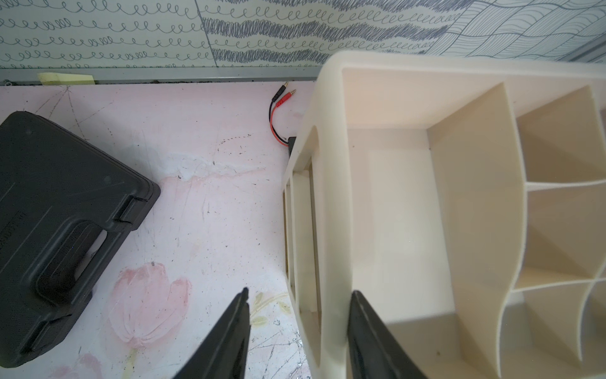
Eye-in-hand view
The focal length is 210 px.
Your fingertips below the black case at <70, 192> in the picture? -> Yes.
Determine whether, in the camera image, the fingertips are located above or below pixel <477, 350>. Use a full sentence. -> The fingertips appear above pixel <477, 350> in the camera image.
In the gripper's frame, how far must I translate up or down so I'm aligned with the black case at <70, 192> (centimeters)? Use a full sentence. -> For the arm to point straight at the black case at <70, 192>, its up/down shift in the gripper's own frame is 3.8 cm down.
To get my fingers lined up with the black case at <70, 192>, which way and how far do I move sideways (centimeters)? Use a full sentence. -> Seen from the wrist camera, the black case at <70, 192> is offset from the fingertips by 28.2 cm to the left.
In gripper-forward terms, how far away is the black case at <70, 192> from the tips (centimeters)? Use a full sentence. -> The forward offset of the black case at <70, 192> from the gripper's fingertips along the tool axis is 16.8 cm.
